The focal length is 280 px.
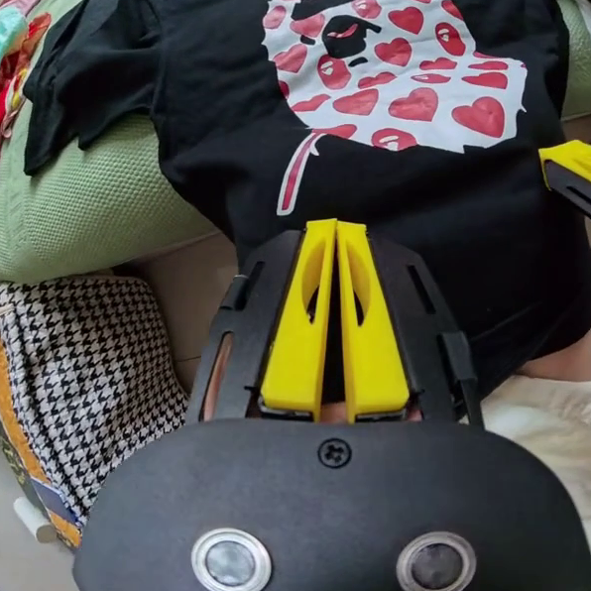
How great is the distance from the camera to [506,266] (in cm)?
17.6

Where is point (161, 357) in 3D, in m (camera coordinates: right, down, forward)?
(-0.394, 0.190, 0.778)

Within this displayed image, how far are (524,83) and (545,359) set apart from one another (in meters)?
0.267

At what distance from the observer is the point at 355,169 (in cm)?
18.3

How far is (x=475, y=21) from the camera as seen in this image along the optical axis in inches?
6.51

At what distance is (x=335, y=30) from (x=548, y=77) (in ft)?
0.845

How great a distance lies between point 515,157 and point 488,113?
4.3 cm

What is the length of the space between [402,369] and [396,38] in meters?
0.324

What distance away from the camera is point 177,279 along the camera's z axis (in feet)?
2.776

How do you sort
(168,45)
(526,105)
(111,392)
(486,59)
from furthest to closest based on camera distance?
(111,392), (168,45), (486,59), (526,105)

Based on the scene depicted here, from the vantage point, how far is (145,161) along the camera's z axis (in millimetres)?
294

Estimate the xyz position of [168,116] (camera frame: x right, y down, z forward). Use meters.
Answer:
(-0.155, -0.194, 0.261)

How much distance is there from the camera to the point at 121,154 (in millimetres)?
295

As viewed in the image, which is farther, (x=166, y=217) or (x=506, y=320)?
(x=166, y=217)

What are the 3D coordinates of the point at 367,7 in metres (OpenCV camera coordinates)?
(0.067, -0.316, 0.192)

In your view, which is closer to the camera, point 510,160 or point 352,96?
point 510,160

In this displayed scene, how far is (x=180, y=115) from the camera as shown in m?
0.261

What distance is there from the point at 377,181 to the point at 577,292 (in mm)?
211

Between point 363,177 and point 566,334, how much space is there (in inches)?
9.60

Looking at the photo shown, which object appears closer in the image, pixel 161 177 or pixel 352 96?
pixel 352 96

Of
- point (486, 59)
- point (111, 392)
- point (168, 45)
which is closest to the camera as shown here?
point (486, 59)

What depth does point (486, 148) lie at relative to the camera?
0.158 metres

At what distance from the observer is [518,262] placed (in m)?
0.173
